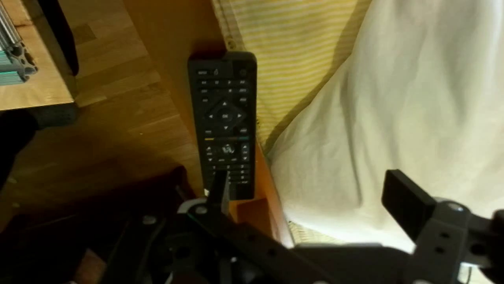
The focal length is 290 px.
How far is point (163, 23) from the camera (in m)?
0.229
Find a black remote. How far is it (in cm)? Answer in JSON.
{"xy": [223, 73], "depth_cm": 23.1}
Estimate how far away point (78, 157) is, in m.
1.482
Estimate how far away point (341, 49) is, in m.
0.359
